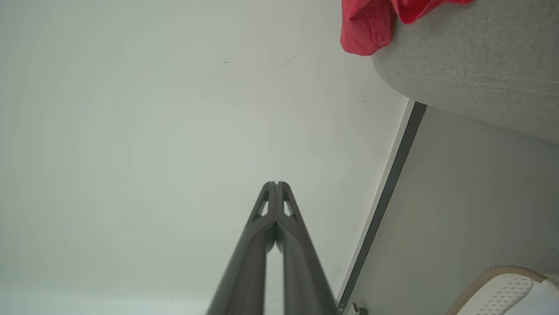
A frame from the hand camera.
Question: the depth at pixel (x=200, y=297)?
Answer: 97 centimetres.

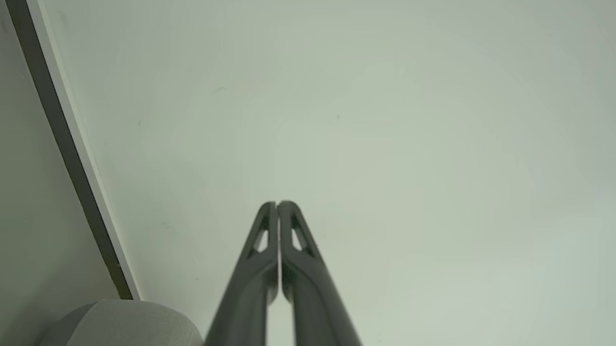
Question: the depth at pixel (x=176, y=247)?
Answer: 80 centimetres.

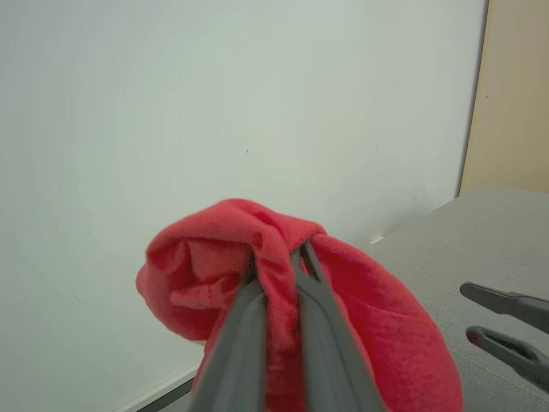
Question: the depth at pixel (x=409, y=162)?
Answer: 110 centimetres.

